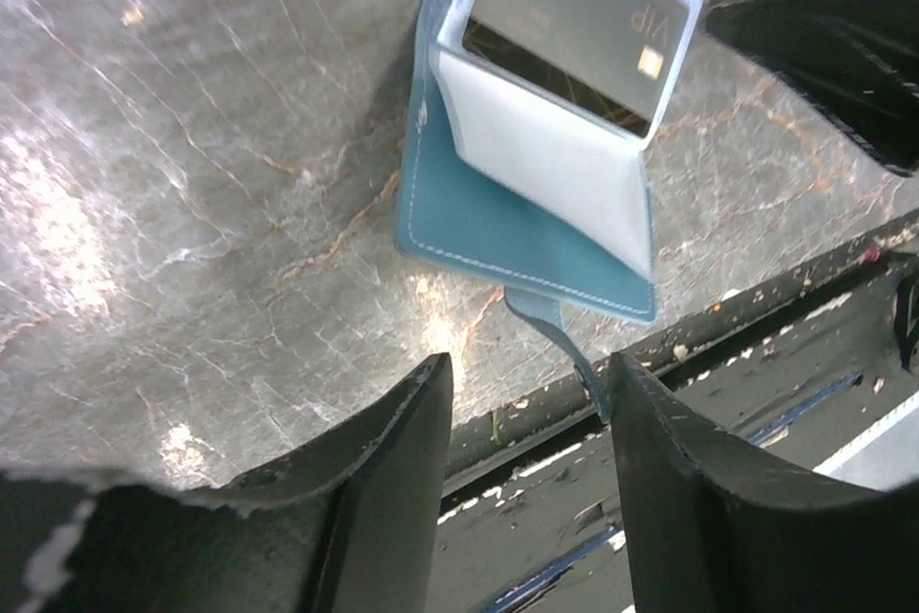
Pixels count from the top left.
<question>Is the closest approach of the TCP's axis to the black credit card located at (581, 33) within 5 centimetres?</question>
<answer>Yes.</answer>
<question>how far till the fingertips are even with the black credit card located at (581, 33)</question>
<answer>12 centimetres ahead.</answer>
